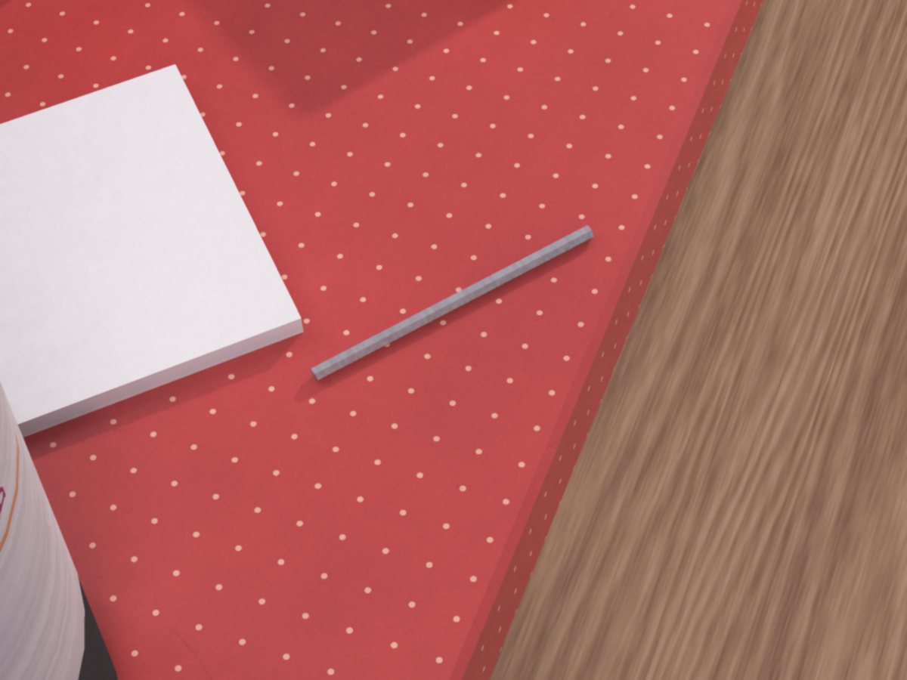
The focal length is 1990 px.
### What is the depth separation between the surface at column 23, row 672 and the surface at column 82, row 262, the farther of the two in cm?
12 cm

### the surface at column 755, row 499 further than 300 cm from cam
no

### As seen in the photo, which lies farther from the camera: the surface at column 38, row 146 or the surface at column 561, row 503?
the surface at column 561, row 503

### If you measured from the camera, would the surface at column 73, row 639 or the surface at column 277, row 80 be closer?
the surface at column 73, row 639

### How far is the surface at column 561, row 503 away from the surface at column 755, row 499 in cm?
12 cm

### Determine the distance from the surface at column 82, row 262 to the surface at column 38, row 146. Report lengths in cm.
4 cm

